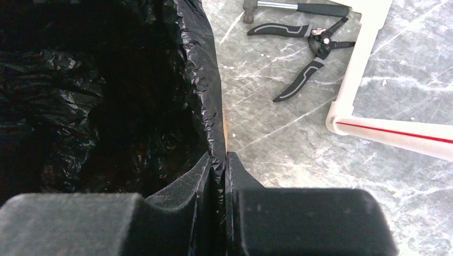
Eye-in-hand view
A laser rangefinder at the camera fires one pulse that strikes both the hammer @ (338, 10) and the white pipe @ (422, 138). Does the reflection off the hammer @ (338, 10) come back later? Answer: Yes
If a tag for the gripper must sit beside it facing away from the white pipe @ (422, 138), should it go on the gripper's right or left side? Answer: Left
Suppose the hammer @ (338, 10) were placed in the white pipe @ (422, 138)'s spot. Would it appear larger in the camera image than it does now? Answer: Yes
With sorted(objs, key=lambda o: o.x), would the trash bin @ (112, 125) appear before or after a detection at the image's centre column? Answer: Before
Cutting away the image from the top down, is the white pipe @ (422, 138) gone before the hammer @ (338, 10)? Answer: No
